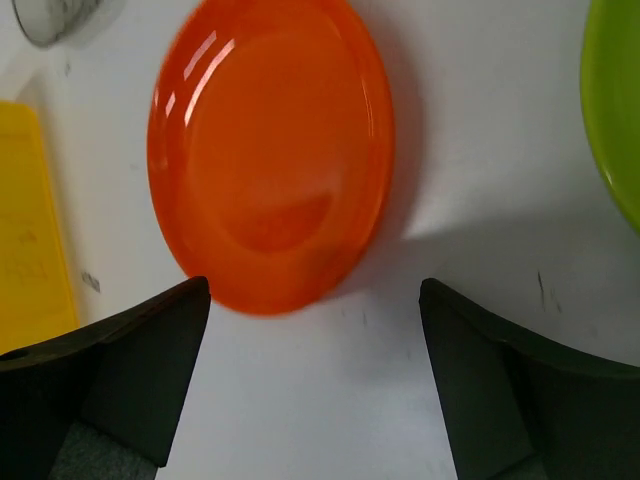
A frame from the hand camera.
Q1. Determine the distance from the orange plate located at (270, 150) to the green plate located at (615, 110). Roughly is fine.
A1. 132 millimeters

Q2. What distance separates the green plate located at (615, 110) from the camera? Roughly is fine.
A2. 104 millimeters

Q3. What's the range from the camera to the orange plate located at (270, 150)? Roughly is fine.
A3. 185 millimeters

